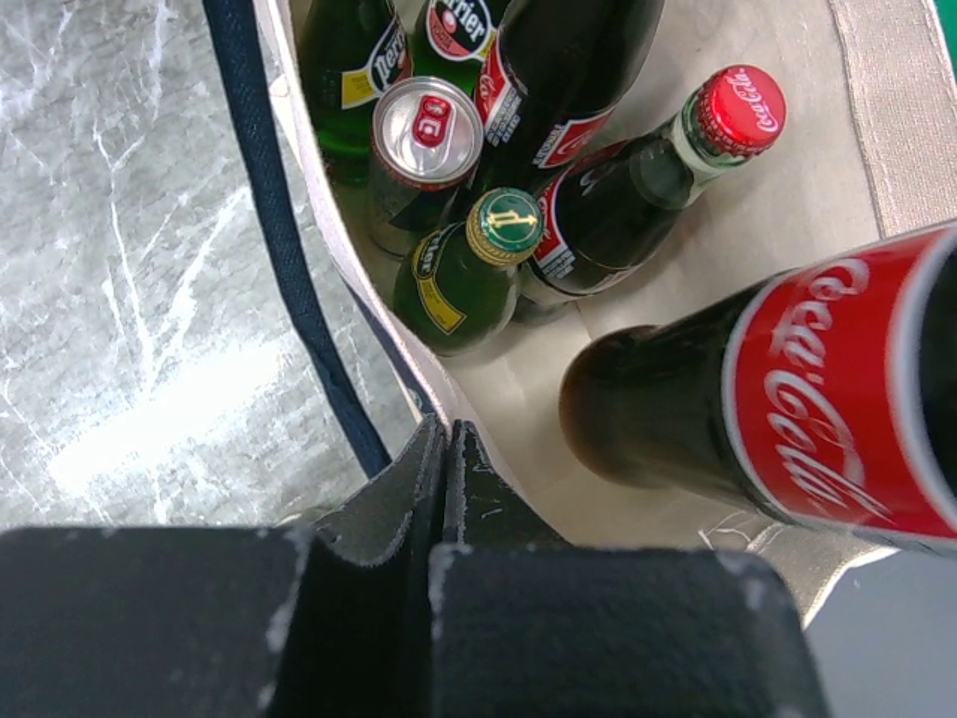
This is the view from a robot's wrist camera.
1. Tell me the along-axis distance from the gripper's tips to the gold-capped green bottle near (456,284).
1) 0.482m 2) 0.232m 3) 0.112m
3) 0.112m
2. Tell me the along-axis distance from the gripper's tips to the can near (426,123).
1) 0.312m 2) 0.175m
2) 0.175m
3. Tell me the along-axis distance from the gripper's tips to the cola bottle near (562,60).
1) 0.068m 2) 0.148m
2) 0.148m
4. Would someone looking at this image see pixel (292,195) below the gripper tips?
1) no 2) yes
1) no
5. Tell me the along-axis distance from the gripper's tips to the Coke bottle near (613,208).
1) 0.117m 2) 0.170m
1) 0.117m
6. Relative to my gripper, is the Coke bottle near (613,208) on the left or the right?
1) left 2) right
2) right
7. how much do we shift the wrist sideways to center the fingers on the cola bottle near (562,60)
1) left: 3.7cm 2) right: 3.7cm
2) right: 3.7cm
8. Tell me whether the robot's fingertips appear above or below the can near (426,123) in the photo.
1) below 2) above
1) below
